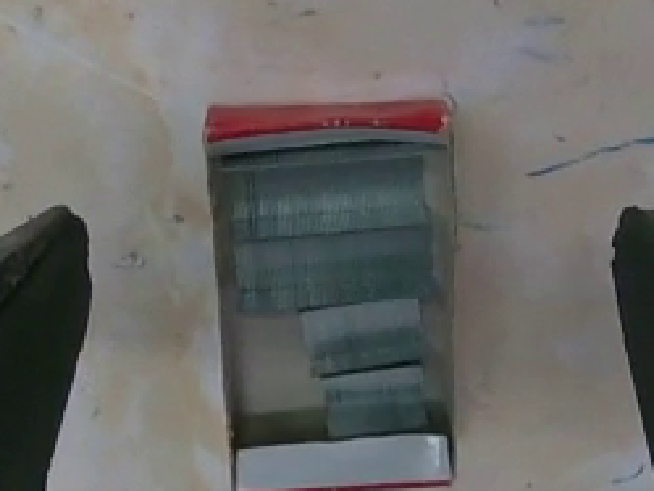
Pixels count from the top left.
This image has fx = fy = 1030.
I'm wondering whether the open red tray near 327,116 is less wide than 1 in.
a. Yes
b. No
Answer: b
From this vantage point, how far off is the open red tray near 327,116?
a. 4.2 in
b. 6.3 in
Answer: b
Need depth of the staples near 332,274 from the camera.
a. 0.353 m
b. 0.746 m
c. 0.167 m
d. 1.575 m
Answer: c
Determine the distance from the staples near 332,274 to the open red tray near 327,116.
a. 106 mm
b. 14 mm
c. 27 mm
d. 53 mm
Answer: c
